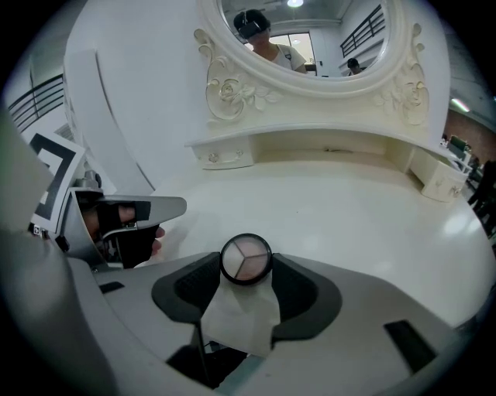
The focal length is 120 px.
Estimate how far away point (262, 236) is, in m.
0.140
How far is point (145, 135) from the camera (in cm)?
49.4
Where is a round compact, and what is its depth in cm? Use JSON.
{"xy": [245, 258], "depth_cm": 8.7}
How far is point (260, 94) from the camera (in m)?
0.249
